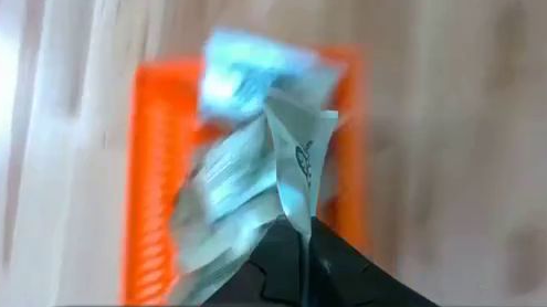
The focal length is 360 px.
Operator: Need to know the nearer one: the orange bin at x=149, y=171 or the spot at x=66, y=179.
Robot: The nearer one is the orange bin at x=149, y=171.
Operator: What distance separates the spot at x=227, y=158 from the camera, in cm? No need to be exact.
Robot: 18 cm from the camera.
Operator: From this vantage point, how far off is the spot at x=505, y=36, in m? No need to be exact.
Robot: Somewhere near 0.21 m.
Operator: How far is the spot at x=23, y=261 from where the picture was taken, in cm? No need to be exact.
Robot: It's roughly 26 cm from the lens.
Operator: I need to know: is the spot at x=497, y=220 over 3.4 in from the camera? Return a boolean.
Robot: true
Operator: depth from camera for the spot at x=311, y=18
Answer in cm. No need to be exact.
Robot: 24 cm.
